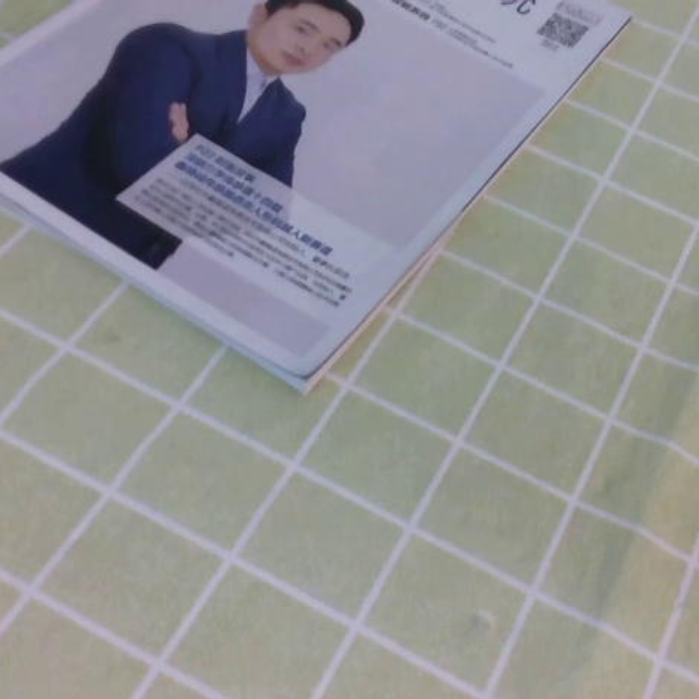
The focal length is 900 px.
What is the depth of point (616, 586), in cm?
32.5
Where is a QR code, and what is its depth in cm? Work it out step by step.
Location: (561, 30)
Opposite edges: (545, 24), (581, 38)
Size in the image = √((581 - 545)² + (38 - 24)²) = 39 px
Physical size ≈ 2.0 cm
Depth = focal length × physical size / size in the image = 900 × 2.0 / 39 = 46.2 cm
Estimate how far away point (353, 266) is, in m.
0.38
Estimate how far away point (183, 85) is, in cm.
41.3
